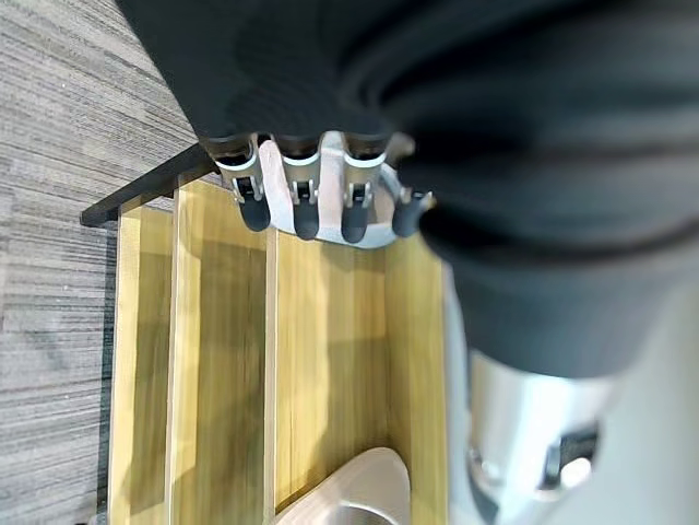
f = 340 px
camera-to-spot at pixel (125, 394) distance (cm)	51
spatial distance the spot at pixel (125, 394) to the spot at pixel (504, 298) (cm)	61
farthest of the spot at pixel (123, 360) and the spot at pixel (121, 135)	spot at pixel (121, 135)
